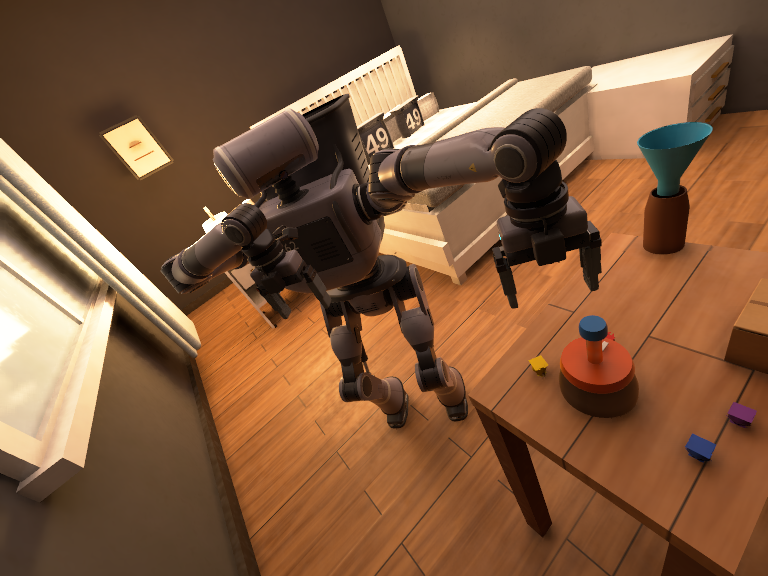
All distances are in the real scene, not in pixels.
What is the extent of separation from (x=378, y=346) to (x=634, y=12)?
10.220 ft

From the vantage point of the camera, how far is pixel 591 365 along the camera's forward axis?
1.802 feet

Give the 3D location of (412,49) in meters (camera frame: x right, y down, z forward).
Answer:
(0.356, -2.979, 4.128)

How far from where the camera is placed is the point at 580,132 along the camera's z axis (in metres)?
2.544

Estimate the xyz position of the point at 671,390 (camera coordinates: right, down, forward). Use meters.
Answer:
(0.477, 0.170, 0.548)

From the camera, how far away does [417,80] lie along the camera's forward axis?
4378mm

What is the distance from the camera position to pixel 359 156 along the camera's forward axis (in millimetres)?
1032

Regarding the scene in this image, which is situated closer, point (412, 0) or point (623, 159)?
point (623, 159)

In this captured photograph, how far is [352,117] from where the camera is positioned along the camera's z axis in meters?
1.029

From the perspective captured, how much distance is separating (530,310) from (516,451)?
1171 mm

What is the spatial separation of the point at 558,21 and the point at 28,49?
430.1 centimetres

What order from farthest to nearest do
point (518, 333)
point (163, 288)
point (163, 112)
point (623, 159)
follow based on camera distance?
point (163, 288)
point (163, 112)
point (623, 159)
point (518, 333)

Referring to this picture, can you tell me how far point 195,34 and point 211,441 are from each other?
3.577 metres

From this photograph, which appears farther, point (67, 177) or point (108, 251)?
point (67, 177)

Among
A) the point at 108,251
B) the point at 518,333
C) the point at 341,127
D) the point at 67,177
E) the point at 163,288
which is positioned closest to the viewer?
the point at 341,127

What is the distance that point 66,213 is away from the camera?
1849mm

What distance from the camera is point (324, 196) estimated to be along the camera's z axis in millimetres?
829

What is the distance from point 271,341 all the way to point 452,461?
5.674ft

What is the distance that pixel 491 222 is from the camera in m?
2.223

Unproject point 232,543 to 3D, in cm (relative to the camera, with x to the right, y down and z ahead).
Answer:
(-63.7, 107.3, 138.9)

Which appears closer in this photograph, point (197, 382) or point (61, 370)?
point (61, 370)

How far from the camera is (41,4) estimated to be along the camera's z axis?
2.547 metres

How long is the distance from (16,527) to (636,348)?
4.519 feet
